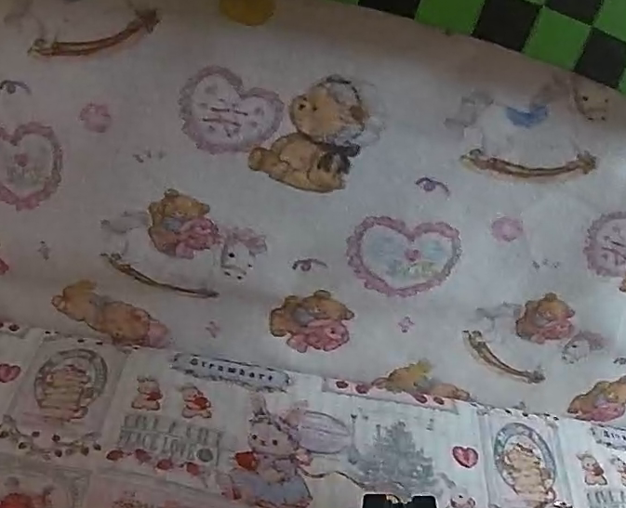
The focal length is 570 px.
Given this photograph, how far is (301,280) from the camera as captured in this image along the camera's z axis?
0.192m

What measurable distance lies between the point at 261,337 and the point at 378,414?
0.052 metres

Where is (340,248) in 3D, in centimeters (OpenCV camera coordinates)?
(0.9, -0.2, 18.4)

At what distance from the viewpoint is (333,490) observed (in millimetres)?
175

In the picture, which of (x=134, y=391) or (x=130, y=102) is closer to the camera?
(x=130, y=102)

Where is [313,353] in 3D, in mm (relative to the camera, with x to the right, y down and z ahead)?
(0, 37, 211)

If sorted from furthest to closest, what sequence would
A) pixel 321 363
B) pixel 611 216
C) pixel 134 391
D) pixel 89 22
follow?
1. pixel 321 363
2. pixel 134 391
3. pixel 611 216
4. pixel 89 22

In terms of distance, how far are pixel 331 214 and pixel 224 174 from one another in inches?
1.38

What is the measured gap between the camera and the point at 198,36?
5.73 inches

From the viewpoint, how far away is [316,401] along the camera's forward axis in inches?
8.06

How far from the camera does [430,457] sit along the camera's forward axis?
19.3 centimetres

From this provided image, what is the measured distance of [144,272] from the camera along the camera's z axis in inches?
7.54

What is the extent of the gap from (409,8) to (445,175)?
5.9 centimetres

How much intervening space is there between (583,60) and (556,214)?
6.1 centimetres

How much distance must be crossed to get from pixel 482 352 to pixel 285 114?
0.380 feet

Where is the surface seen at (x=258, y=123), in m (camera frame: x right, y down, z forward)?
(-0.016, -0.038, 0.160)

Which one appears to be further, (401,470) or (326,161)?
(401,470)

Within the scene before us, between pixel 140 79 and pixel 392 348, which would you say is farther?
pixel 392 348

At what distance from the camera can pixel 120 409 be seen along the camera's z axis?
0.184m

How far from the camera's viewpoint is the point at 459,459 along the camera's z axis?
0.195 m

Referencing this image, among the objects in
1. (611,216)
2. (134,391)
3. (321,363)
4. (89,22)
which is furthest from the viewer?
(321,363)

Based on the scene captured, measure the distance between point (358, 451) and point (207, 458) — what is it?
5.3cm

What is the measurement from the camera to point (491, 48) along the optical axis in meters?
0.142
